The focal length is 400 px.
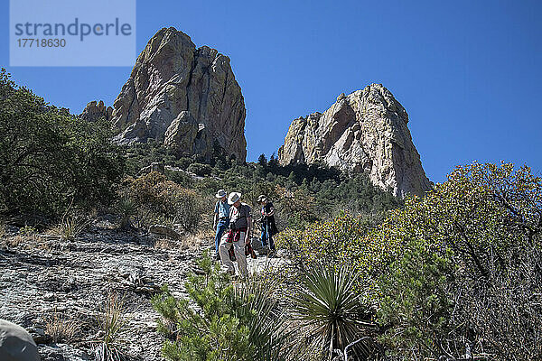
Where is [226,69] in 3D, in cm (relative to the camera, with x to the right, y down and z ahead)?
(-853, -2111, 7700)

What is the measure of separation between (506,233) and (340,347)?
2655 millimetres

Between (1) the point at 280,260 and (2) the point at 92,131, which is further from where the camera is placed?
(2) the point at 92,131

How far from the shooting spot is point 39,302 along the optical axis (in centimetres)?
485

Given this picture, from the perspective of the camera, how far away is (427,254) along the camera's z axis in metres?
4.56

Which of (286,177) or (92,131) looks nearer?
(92,131)

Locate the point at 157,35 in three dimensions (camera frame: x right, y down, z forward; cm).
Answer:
(-2177, -2784, 7750)

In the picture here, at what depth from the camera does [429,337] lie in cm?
409

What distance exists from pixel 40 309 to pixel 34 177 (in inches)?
379

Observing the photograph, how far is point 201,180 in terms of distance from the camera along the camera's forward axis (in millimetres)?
35625

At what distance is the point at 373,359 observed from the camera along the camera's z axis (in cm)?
510

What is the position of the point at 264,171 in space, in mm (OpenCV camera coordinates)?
(-870, -1218, 51812)

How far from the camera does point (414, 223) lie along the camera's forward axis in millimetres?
6129

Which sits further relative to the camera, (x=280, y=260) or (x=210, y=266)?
(x=280, y=260)

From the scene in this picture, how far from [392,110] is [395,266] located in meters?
66.2

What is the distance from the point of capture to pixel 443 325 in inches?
166

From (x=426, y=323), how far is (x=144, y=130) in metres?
60.8

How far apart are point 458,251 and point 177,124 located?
178 feet

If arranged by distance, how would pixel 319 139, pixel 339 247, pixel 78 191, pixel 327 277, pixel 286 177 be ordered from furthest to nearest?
pixel 319 139 → pixel 286 177 → pixel 78 191 → pixel 339 247 → pixel 327 277

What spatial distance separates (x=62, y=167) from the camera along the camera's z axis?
43.4ft

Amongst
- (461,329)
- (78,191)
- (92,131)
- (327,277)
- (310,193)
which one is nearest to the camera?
(461,329)

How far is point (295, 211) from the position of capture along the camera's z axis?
2283cm

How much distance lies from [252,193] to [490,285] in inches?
713
